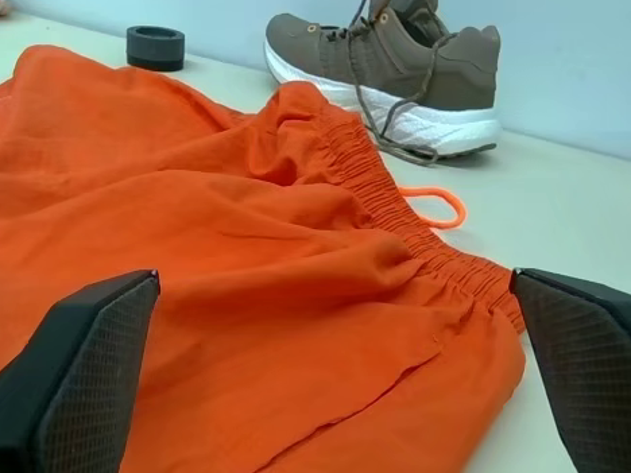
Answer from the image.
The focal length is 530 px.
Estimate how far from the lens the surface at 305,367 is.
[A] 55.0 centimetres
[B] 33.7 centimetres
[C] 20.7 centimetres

C

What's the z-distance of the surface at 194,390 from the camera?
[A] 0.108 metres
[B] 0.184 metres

B

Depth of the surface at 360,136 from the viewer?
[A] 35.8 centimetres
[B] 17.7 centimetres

A

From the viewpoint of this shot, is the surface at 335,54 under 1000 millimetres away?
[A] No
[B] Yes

B

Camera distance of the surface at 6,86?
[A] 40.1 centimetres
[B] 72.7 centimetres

A

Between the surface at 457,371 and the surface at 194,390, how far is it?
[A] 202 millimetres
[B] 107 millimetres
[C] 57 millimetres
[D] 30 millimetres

B

